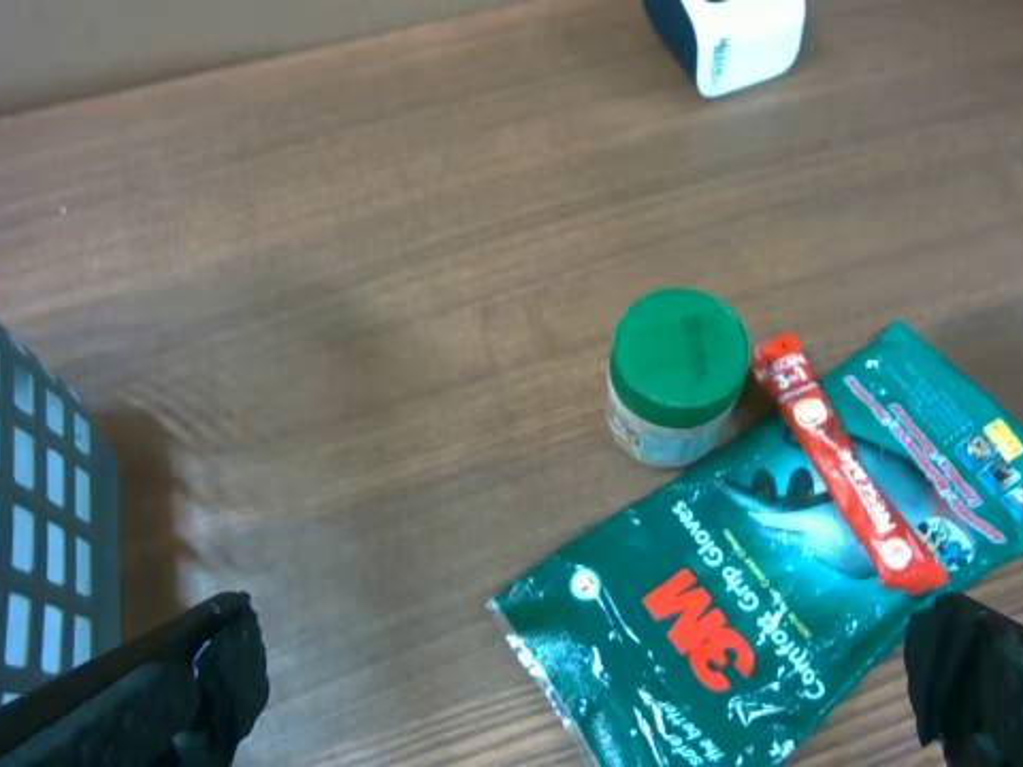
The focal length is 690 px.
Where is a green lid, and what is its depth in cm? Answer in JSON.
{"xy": [683, 348], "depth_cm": 32.6}
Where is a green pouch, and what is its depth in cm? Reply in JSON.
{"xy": [706, 684], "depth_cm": 32.0}
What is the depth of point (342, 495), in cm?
38.1
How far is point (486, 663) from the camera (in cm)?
34.2
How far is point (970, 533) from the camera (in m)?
0.358
